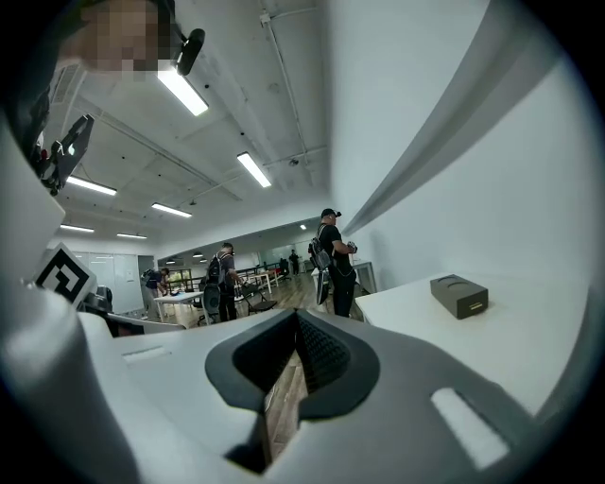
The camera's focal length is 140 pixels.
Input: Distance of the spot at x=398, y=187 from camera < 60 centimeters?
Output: Nope
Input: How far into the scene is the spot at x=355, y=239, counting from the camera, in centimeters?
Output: About 296.7 centimeters
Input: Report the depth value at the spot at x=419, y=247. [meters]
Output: About 0.927 meters
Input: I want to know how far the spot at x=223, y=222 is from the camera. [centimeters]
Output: About 454.9 centimeters
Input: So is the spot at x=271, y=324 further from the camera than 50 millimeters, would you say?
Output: Yep
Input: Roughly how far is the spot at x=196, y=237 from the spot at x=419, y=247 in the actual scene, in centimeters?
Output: About 594.3 centimeters
